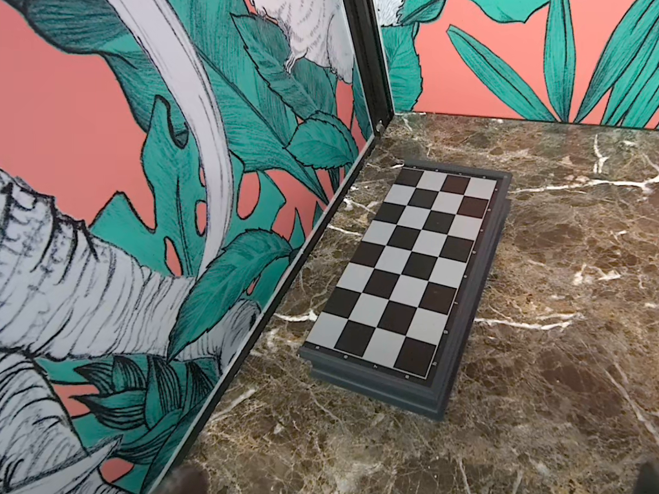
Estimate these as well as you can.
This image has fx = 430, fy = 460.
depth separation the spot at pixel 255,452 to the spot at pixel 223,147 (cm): 6.3
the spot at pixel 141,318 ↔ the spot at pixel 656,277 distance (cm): 45.0
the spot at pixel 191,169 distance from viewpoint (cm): 40.9
